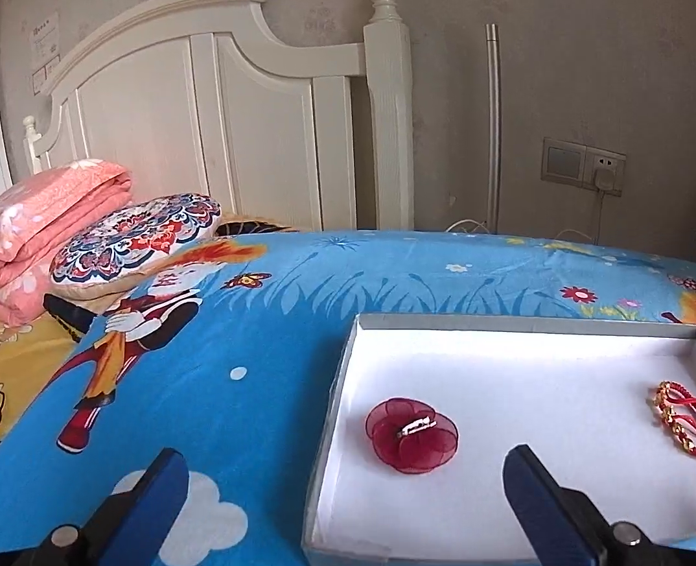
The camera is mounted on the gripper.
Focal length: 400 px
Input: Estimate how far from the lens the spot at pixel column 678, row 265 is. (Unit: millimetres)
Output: 416 millimetres
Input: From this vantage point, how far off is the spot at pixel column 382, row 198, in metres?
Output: 0.813 metres
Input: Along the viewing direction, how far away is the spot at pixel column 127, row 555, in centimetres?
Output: 6.2 centimetres
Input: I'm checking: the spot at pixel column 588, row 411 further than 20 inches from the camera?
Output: no
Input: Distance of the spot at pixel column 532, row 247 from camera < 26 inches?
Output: yes
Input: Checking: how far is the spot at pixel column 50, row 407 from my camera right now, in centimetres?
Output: 24.9 centimetres
